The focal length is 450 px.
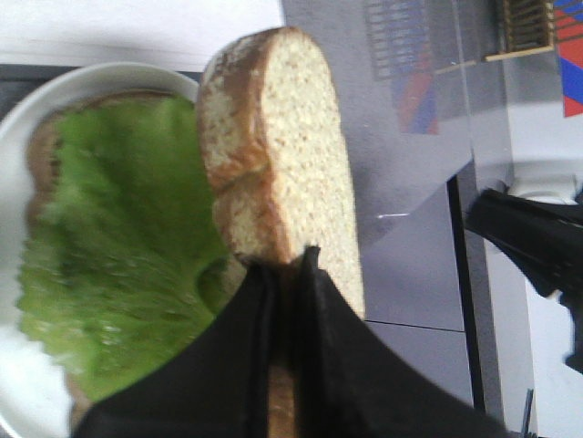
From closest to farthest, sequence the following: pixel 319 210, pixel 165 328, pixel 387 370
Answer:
pixel 387 370 < pixel 319 210 < pixel 165 328

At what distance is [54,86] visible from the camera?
0.18m

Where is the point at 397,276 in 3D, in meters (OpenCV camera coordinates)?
(0.252, 0.187, 1.071)

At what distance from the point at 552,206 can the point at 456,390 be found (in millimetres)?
922

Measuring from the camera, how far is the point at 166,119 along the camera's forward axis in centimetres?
18.7

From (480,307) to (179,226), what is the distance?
961 millimetres

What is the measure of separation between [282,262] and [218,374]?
0.153 ft

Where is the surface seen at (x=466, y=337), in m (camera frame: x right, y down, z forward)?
(0.399, 0.316, 1.029)

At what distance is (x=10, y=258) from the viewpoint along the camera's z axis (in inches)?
6.65

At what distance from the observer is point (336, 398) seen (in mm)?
66

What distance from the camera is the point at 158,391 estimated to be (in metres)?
0.06

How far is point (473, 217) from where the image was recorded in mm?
316

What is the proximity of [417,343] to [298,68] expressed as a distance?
1.08 meters

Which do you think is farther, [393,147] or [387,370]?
[393,147]

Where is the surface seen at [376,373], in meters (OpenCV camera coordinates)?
(0.013, 0.027, 0.070)

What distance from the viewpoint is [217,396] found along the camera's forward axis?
0.06 meters

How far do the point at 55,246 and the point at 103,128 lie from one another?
0.05 m

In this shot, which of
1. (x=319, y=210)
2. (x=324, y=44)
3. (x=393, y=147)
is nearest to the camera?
(x=319, y=210)

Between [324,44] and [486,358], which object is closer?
[324,44]

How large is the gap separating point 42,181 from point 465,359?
107.4cm

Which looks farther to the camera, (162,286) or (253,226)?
(162,286)

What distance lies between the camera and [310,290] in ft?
0.34

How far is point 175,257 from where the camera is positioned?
188 millimetres
